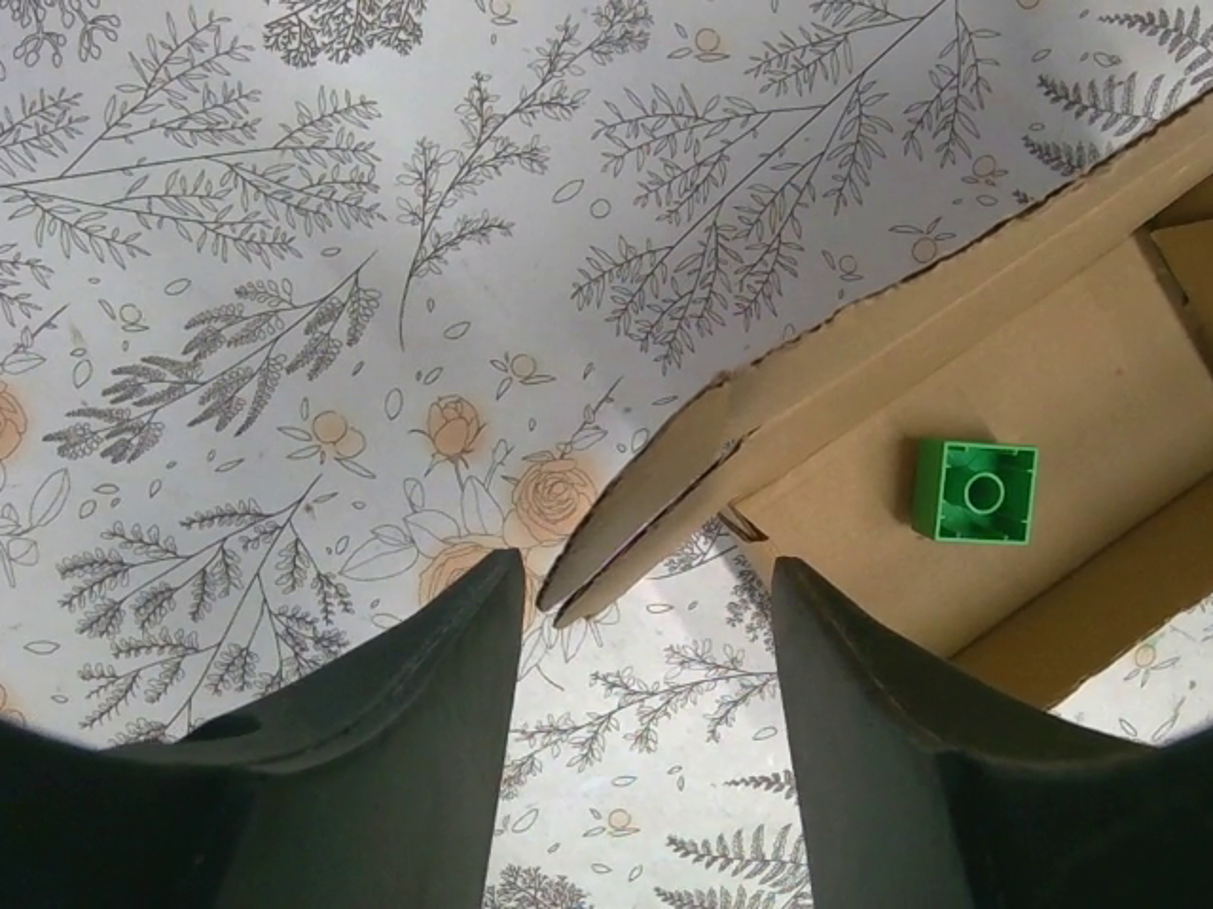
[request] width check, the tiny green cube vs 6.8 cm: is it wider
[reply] no
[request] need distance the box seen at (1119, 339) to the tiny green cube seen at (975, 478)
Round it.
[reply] 8 cm
